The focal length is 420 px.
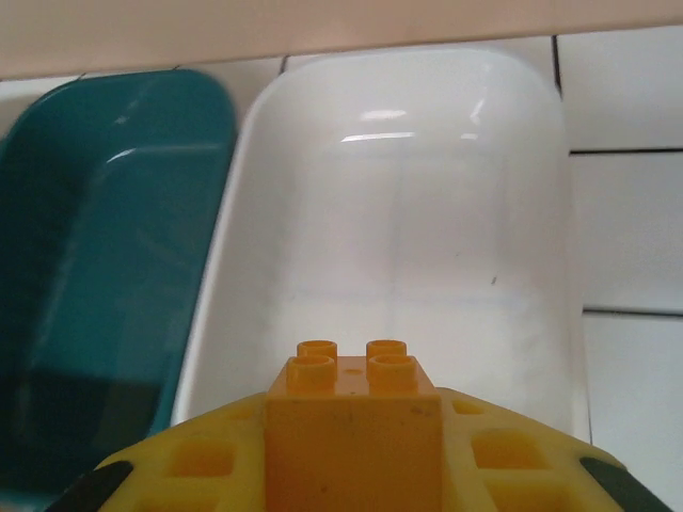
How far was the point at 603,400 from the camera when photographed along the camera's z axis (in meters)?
0.206

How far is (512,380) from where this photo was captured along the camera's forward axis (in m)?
0.215

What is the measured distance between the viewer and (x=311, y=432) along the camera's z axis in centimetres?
6.1

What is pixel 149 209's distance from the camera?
0.304 m

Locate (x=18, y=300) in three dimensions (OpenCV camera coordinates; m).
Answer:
(-0.211, 0.026, 0.273)

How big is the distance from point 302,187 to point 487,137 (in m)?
0.119

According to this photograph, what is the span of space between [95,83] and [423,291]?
0.249 metres

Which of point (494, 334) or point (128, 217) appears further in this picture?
point (128, 217)

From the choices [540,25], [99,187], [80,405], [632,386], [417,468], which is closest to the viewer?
[417,468]

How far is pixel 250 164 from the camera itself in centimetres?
22.9

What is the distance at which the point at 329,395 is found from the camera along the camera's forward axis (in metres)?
0.064

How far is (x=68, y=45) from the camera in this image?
353 mm

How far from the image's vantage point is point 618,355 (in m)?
0.212

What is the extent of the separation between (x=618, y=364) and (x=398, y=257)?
0.126m

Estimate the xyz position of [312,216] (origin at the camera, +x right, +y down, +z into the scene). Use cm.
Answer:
(-1.9, -2.9, 27.3)

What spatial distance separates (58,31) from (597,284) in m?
0.436

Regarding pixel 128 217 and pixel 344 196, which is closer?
pixel 344 196

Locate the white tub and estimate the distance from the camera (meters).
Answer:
(534,213), 0.218 meters
